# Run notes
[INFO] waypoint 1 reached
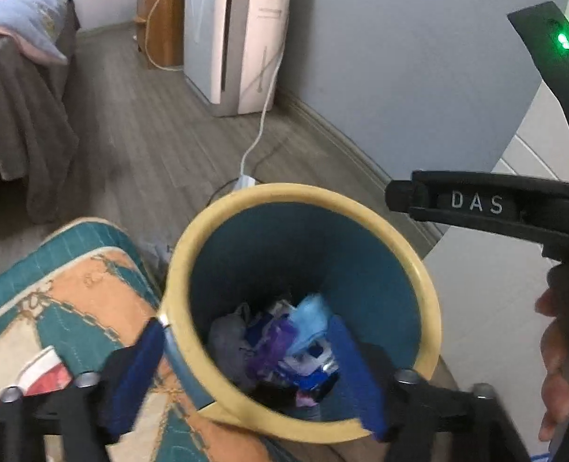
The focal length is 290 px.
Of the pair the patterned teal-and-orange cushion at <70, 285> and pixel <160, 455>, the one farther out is the patterned teal-and-orange cushion at <70, 285>.
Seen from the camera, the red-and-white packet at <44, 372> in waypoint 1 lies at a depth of 15.2cm.
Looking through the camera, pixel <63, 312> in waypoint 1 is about 20.1cm away.
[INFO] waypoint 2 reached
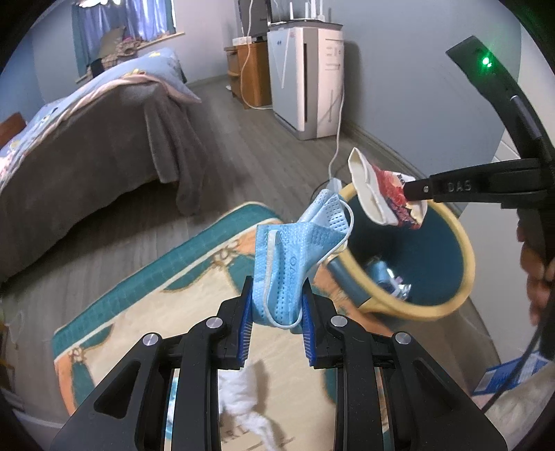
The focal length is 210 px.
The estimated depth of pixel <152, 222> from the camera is 68.9cm.
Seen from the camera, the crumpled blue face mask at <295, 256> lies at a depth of 10.2cm.
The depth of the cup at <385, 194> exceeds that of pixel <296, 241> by 7.2cm.
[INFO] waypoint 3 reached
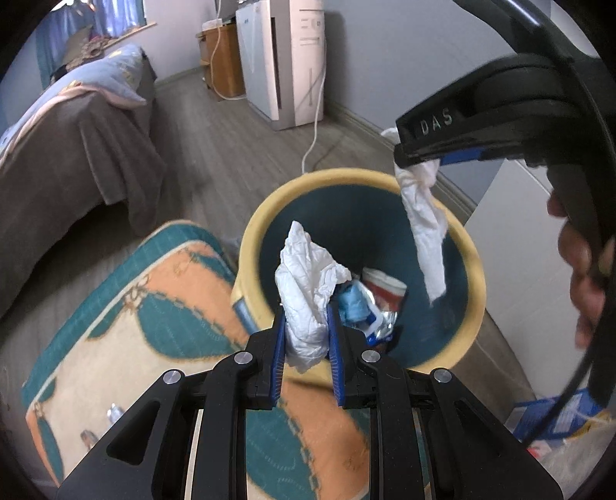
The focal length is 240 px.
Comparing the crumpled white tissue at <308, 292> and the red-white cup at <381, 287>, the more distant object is the red-white cup.
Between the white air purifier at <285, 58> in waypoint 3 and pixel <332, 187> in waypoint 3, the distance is 71.1cm.
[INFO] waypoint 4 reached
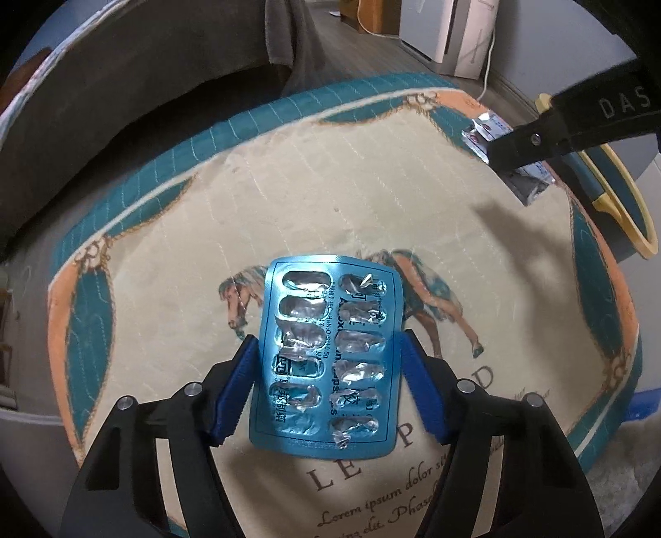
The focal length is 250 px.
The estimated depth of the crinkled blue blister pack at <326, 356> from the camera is 10.7cm.
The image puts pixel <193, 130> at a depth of 56.8cm.
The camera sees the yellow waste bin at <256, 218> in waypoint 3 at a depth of 23.9cm.
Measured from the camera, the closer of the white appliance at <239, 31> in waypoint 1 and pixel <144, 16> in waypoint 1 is the white appliance at <239, 31> in waypoint 1.
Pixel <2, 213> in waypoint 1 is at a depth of 49.7cm.
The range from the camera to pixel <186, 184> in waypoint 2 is 65.2cm.
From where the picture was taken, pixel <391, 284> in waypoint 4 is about 12.2cm away.
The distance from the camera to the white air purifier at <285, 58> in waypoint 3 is 63.1cm.
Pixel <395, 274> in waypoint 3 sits 37.7cm from the camera.
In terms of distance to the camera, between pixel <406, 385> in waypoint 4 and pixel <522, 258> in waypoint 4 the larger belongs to pixel <522, 258> in waypoint 4.
